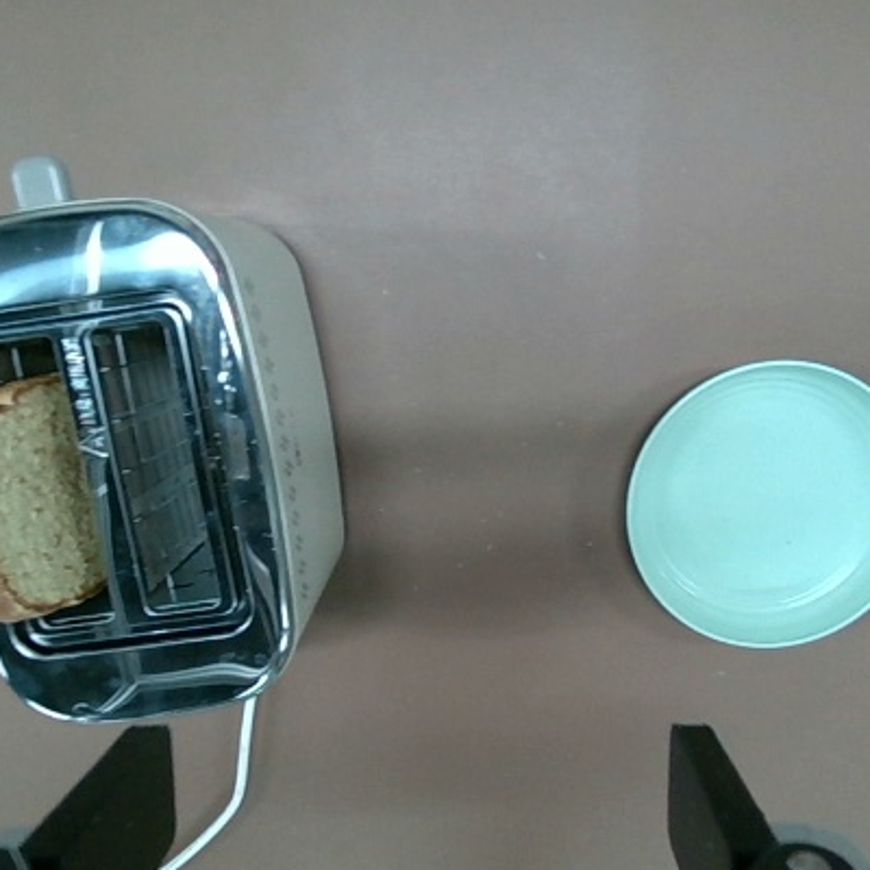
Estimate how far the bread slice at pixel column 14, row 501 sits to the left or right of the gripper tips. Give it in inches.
Left by 7.7 in.
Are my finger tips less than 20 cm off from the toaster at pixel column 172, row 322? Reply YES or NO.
NO.
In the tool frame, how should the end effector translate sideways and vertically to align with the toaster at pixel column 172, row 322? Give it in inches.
Left by 5.0 in, up by 3.5 in.
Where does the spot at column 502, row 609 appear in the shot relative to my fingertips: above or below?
Above.
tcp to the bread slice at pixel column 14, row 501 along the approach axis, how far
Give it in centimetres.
Approx. 20.8 cm.
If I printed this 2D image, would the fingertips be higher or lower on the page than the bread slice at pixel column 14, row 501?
Lower.
